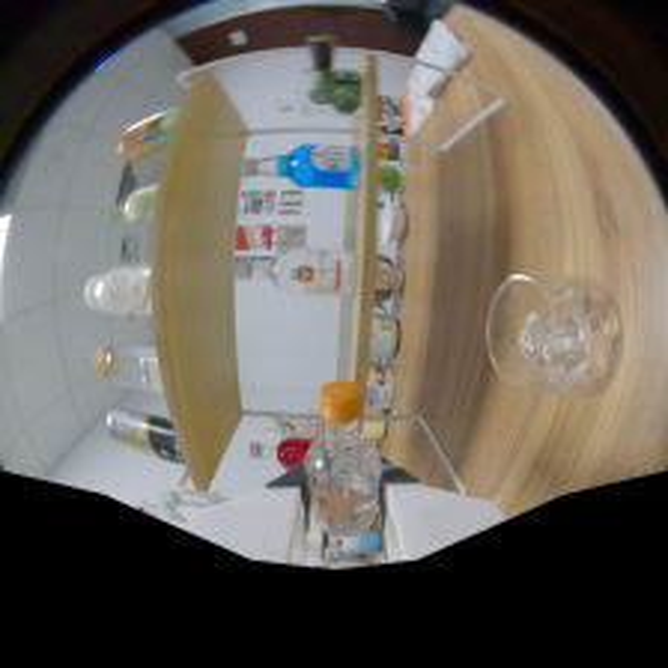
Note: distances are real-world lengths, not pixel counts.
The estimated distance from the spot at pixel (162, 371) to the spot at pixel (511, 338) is 275 millimeters.
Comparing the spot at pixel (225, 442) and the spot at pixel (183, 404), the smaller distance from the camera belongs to the spot at pixel (183, 404).
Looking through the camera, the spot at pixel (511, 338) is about 145 millimeters away.
